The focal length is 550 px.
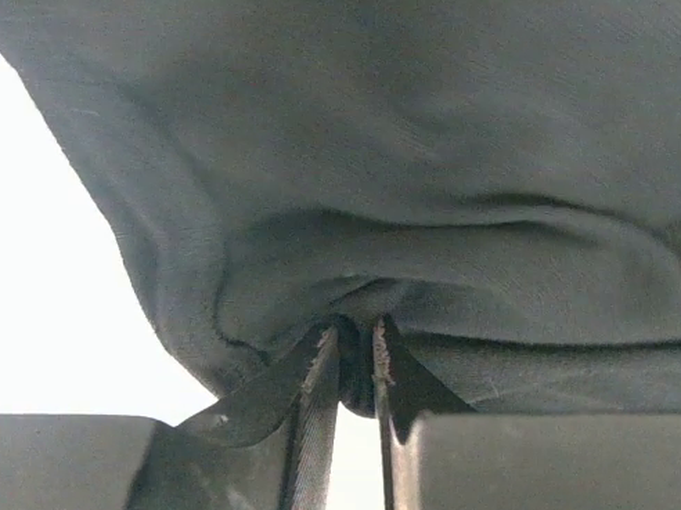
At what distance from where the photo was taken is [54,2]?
0.112 metres

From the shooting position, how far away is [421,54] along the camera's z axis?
0.119 m

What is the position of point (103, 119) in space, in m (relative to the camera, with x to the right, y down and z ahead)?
(-0.052, -0.030, 0.123)

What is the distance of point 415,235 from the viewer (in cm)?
14.2

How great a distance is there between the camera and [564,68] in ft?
0.389

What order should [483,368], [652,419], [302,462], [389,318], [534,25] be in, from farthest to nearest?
[483,368], [389,318], [534,25], [302,462], [652,419]

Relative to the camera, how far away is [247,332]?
0.149m

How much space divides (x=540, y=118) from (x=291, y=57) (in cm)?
5.9

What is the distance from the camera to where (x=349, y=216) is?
14.1cm

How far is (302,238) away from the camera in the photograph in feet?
0.464

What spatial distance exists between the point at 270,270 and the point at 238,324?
0.059 feet

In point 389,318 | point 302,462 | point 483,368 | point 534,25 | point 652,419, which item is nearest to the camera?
point 652,419

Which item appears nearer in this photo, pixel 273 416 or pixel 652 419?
pixel 652 419

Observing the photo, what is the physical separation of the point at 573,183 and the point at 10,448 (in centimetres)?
13.4

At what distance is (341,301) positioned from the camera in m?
0.149

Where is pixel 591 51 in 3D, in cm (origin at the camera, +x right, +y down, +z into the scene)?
(5.6, -4.5, 11.7)

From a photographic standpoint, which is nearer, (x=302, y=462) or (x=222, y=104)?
(x=302, y=462)

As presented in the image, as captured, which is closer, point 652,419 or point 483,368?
point 652,419

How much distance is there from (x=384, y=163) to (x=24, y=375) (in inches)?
4.42

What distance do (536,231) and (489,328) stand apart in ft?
0.103

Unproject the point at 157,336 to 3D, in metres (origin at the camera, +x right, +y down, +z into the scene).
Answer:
(-0.049, 0.022, 0.149)

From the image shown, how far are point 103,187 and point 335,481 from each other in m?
0.130

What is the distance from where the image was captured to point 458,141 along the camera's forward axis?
13.0 centimetres
